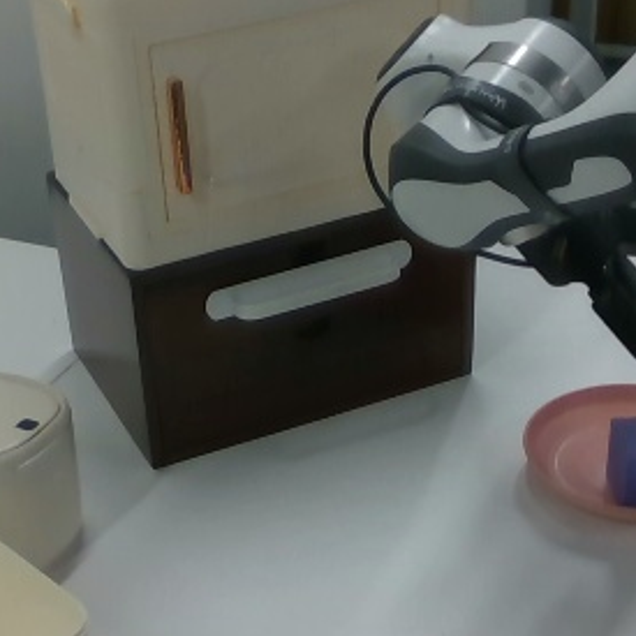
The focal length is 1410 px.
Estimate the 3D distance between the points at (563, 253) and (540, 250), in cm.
1.8
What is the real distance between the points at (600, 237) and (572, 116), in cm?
26.3
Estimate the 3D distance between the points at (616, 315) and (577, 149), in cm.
27.1
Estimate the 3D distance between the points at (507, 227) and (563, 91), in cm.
10.6
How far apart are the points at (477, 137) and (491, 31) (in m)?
0.112
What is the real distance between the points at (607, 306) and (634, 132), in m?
0.293
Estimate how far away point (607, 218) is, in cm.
111.5
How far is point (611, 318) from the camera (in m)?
1.095
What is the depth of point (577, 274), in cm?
111.7
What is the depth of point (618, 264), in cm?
115.5
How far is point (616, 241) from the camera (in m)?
1.113
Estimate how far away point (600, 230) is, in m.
1.108
